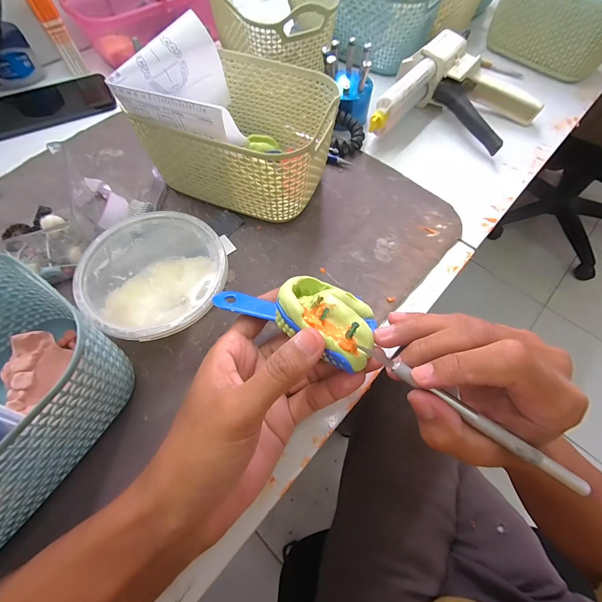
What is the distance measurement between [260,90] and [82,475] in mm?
348

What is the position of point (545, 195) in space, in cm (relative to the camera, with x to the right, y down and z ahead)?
(95.5, -41.3, 120.0)

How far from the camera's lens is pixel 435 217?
12.00 inches

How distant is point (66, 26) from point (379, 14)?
1.254 ft

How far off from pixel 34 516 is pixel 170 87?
308 millimetres

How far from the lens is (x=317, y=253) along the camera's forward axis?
28.1cm

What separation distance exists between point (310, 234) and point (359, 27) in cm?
29.8

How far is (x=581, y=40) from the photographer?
377 mm

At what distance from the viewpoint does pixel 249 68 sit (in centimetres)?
28.5

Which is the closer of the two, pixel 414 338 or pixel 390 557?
pixel 414 338

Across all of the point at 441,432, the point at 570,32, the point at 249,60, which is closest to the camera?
the point at 441,432

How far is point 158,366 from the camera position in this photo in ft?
0.759

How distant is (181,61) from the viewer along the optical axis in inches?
8.97

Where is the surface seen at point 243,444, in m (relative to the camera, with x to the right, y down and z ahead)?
(-0.027, 0.069, 0.147)

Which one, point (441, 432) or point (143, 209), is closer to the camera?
point (441, 432)

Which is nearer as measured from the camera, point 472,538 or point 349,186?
point 349,186

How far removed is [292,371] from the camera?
0.156 metres

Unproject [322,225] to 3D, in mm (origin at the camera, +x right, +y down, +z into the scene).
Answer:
(20, -72, 295)

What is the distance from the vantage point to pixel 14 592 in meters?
0.134

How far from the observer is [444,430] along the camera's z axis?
15.5cm

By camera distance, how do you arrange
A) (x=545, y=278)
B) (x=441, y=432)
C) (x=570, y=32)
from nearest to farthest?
(x=441, y=432), (x=570, y=32), (x=545, y=278)

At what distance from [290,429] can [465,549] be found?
1.208ft

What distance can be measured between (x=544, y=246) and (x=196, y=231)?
1421mm
